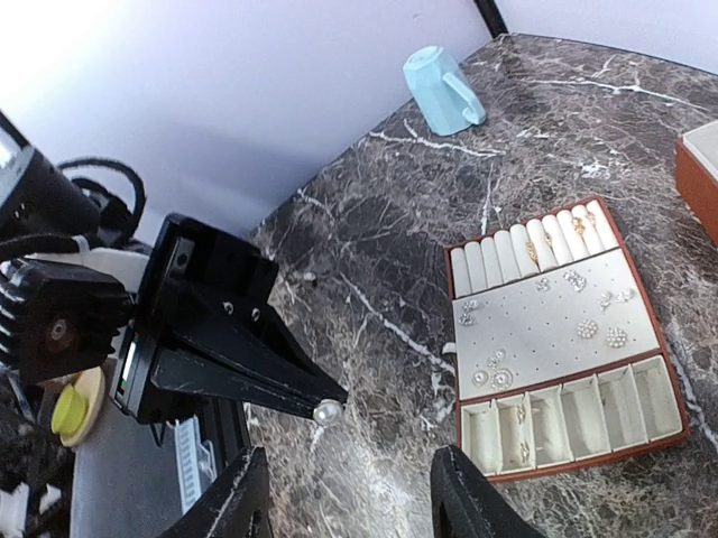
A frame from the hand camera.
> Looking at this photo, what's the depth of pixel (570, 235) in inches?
Looks like 11.1 inches.
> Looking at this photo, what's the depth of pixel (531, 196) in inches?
Looks like 14.1 inches.
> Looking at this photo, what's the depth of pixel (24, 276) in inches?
Looks like 3.1 inches.
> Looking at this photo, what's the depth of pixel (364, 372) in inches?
Looks like 13.9 inches.
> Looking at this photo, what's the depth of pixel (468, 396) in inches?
Looks like 10.1 inches.
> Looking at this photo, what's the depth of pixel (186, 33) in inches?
Looks like 19.4 inches.
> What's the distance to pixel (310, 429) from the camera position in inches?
Depth: 13.6 inches.
